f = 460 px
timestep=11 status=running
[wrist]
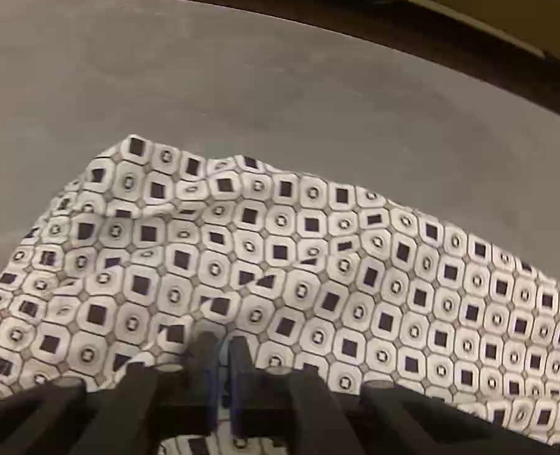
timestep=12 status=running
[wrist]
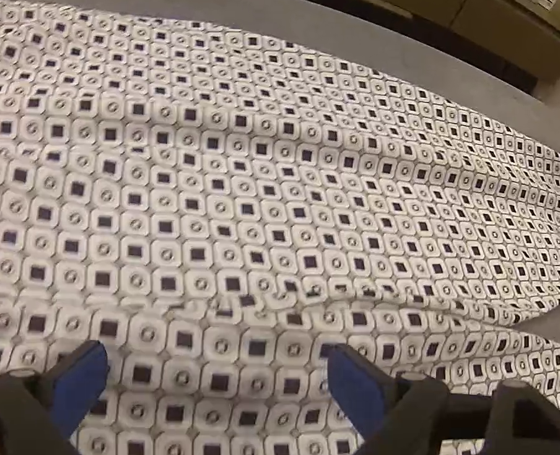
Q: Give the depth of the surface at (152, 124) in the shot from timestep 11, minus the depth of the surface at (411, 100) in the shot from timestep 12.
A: -14.3 centimeters.
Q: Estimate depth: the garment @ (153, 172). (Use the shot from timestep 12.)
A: About 22.5 centimeters.
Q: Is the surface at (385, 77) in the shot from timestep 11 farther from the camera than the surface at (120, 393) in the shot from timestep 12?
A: Yes.
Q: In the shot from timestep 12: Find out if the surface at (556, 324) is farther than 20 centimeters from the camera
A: Yes.
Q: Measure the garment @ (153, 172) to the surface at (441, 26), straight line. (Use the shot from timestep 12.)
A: About 160.1 centimeters.
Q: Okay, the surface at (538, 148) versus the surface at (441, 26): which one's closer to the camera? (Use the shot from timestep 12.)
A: The surface at (538, 148).
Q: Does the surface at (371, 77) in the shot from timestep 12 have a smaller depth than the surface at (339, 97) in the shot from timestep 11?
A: No.
